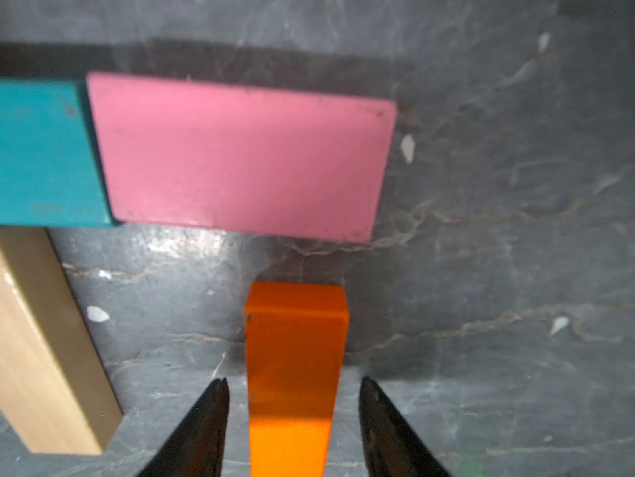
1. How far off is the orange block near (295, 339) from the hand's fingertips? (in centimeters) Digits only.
3.0
